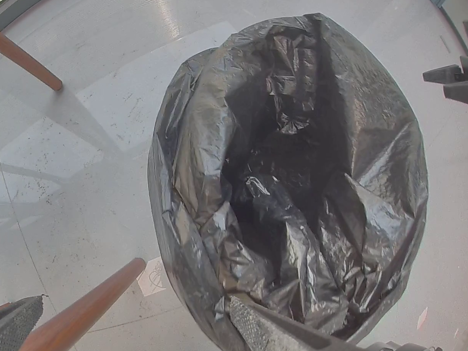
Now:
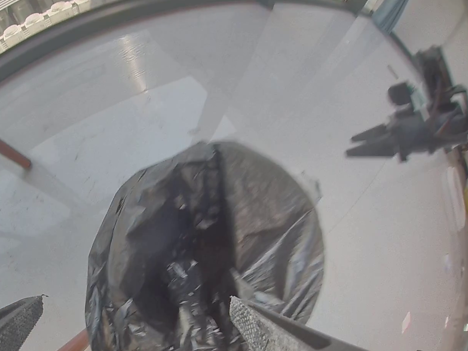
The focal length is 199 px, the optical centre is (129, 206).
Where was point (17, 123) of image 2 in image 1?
[44, 48]
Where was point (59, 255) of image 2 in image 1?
[97, 183]
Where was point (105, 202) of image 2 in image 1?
[150, 121]
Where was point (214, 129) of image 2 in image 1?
hidden
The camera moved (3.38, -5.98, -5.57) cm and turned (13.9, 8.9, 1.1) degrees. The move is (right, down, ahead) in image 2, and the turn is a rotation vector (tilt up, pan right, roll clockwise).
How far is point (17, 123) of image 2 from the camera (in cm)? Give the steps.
Same point in image 1: (44, 48)
Lens distortion: too large to triangulate
Depth by eye ≈ 51.6 cm
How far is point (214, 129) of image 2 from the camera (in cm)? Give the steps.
Same point in image 1: hidden, so can't triangulate
Depth by eye ≈ 45.7 cm
